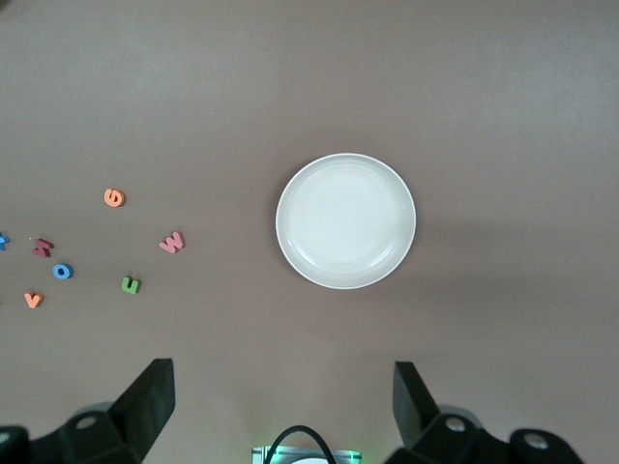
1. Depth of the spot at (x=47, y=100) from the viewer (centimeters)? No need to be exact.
51 centimeters, roughly.
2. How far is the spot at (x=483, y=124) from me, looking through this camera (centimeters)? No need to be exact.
I'd estimate 51 centimeters.
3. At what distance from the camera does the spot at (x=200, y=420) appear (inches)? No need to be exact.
Somewhere near 26 inches.
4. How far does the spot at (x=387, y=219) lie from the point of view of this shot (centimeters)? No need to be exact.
The spot at (x=387, y=219) sits about 55 centimeters away.
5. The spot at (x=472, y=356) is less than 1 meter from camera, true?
yes
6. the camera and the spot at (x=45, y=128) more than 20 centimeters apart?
yes
